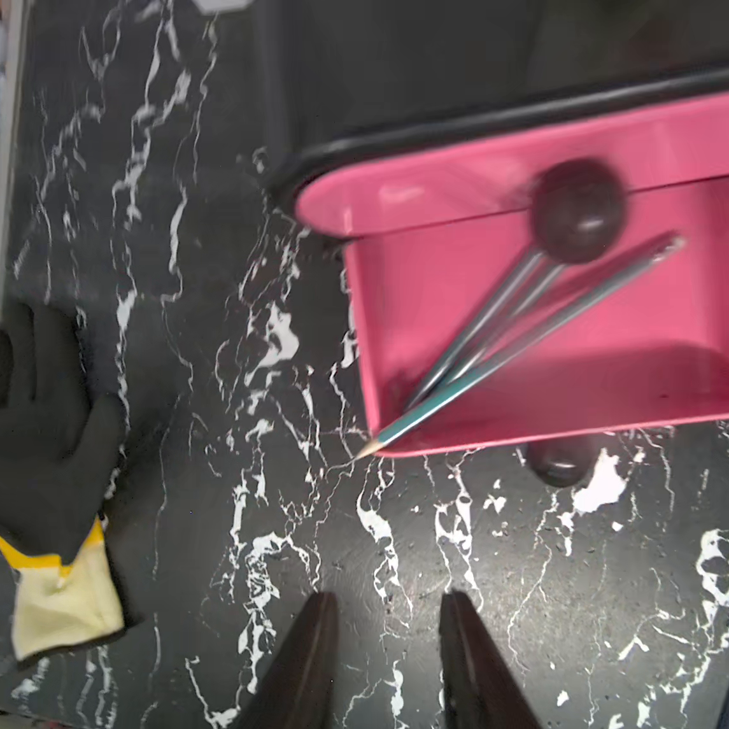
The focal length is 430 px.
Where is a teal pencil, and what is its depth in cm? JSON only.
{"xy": [656, 247], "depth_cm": 20.1}
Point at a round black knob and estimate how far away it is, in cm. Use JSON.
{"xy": [580, 192], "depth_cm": 13.0}
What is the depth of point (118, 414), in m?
0.283
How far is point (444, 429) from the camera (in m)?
0.219
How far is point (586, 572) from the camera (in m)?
0.277
